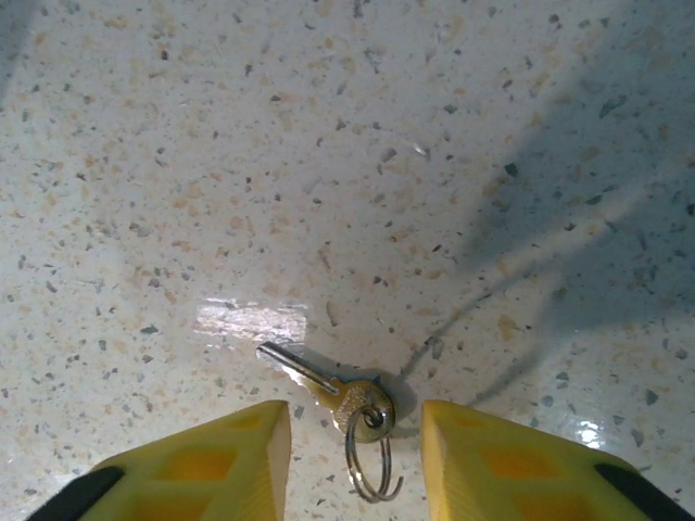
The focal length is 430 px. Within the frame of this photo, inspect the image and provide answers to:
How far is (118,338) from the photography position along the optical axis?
122 millimetres

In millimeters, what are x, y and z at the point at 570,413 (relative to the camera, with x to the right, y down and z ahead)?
(50, 34, 96)

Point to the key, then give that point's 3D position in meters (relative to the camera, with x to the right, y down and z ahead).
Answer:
[327, 389], at (-0.006, 0.032, 0.109)

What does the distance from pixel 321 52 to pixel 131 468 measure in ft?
0.28

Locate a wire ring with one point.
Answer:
(369, 457)

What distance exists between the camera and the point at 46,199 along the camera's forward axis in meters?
0.12

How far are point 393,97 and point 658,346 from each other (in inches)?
3.02

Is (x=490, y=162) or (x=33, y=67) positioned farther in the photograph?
(x=33, y=67)

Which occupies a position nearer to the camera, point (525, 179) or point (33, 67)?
point (525, 179)

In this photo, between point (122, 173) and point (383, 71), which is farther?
point (122, 173)

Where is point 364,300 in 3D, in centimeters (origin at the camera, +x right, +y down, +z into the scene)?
(0.4, 0.8, 10.2)

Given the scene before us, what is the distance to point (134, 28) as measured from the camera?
101 mm

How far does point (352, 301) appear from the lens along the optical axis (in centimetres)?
10.3

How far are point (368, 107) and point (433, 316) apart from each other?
4.9 cm

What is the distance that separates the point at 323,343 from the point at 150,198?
5.8 cm

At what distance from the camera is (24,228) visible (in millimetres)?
122

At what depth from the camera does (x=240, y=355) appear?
11.3 cm

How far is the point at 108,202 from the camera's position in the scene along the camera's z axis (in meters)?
0.11

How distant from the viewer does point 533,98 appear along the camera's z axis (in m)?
0.08
